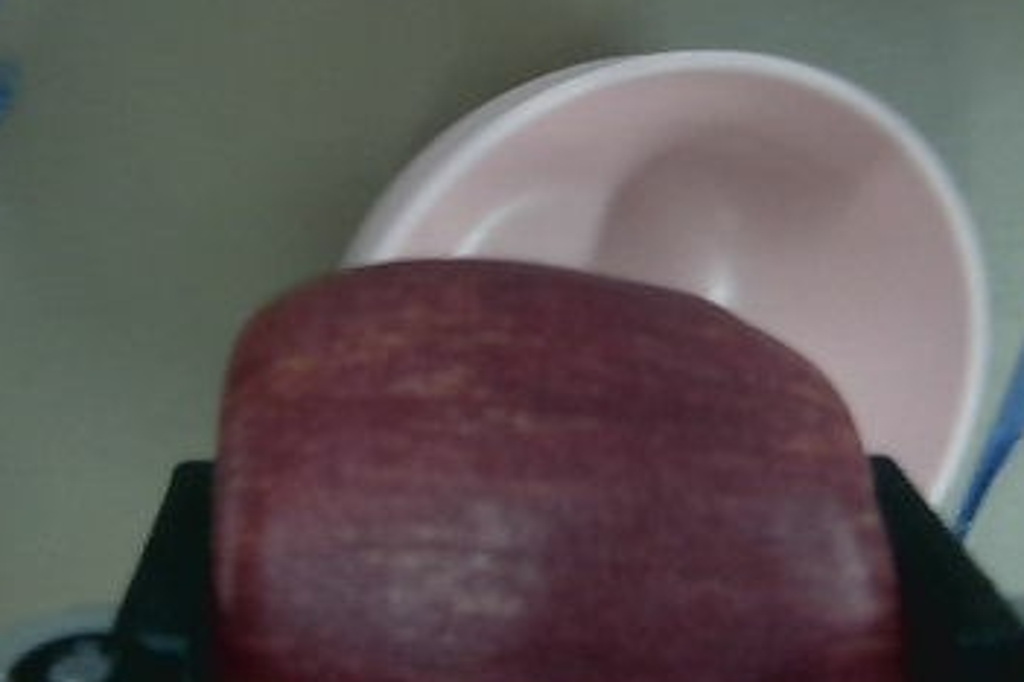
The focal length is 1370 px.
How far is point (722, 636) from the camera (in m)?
0.123
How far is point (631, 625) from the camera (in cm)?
12.3
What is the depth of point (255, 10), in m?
0.252
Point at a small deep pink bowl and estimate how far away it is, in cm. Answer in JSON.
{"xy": [745, 179], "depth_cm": 27.1}
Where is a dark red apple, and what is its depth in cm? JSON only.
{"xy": [564, 642], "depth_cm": 12.2}
